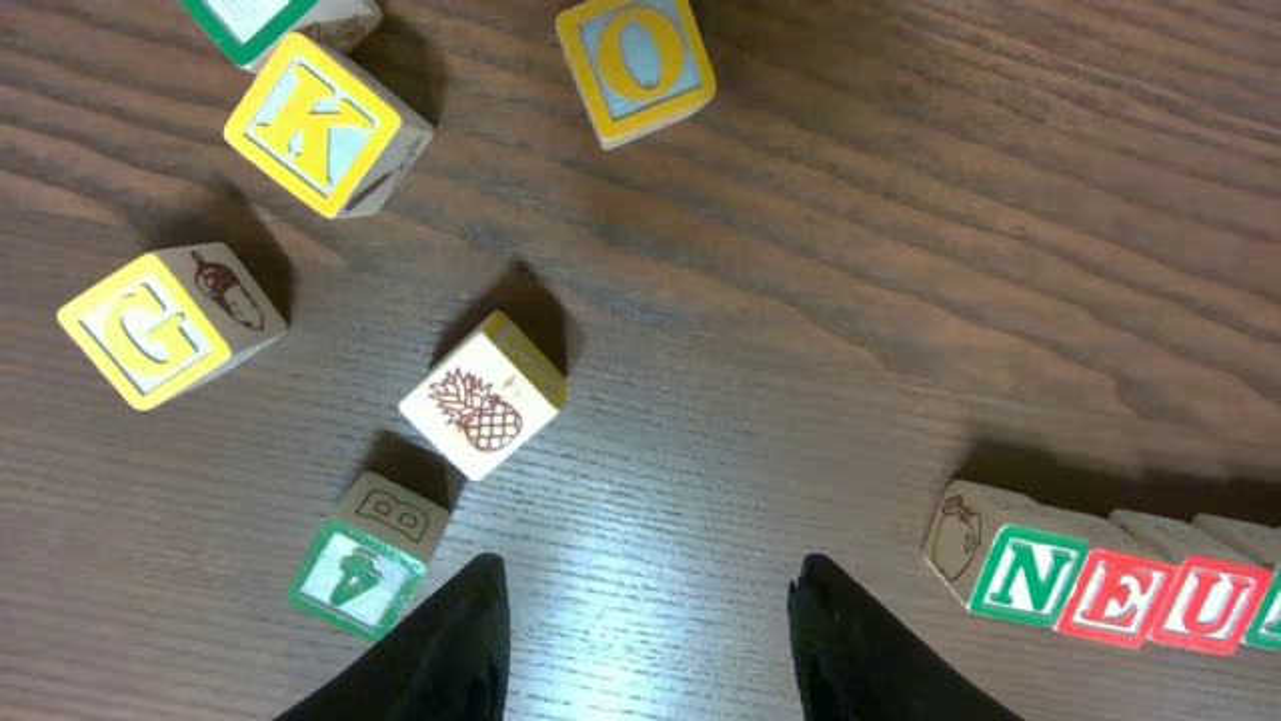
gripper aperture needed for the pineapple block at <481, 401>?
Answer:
approx. 3.8 cm
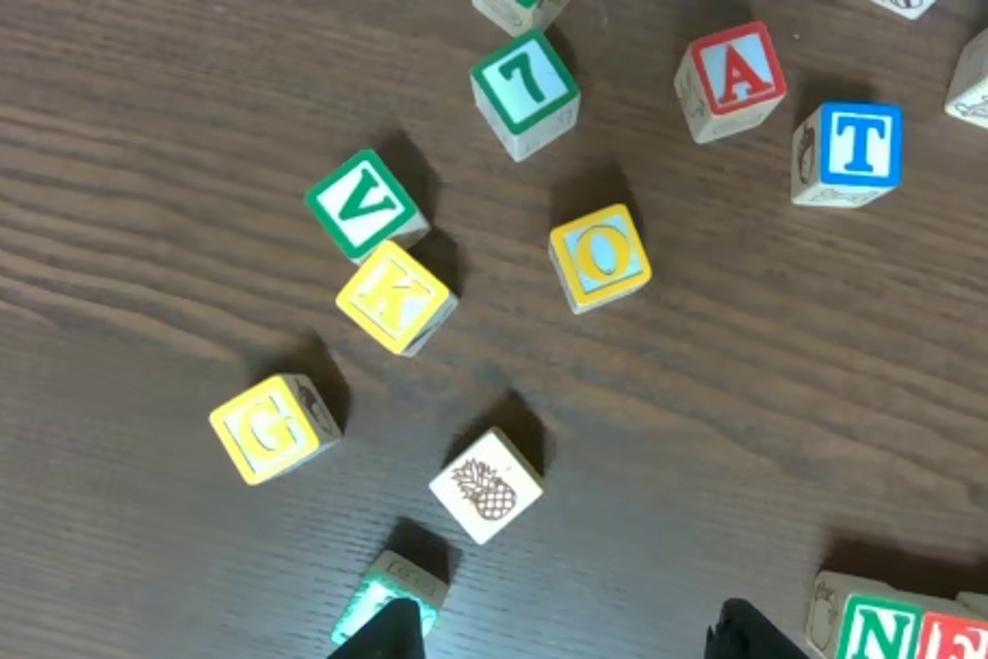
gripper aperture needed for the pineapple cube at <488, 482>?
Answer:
approx. 3.3 cm
